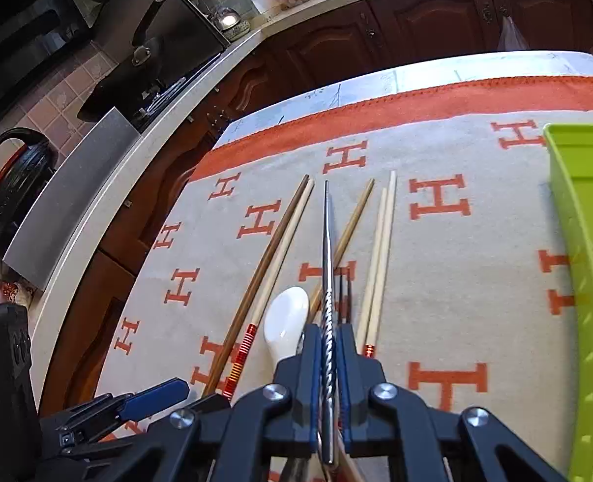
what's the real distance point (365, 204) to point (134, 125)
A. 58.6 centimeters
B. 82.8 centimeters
A. 58.6 centimeters
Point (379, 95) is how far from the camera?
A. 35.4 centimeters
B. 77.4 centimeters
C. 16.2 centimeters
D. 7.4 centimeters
A. 35.4 centimeters
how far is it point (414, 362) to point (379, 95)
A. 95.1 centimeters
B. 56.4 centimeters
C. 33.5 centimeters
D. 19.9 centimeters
C. 33.5 centimeters
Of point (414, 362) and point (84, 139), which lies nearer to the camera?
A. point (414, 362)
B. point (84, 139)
A. point (414, 362)
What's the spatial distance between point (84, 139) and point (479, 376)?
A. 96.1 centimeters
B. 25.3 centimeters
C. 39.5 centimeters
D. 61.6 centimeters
D. 61.6 centimeters
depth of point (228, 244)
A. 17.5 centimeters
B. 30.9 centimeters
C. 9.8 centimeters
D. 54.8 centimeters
B. 30.9 centimeters
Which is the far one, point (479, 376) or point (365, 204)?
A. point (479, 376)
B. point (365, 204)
B. point (365, 204)
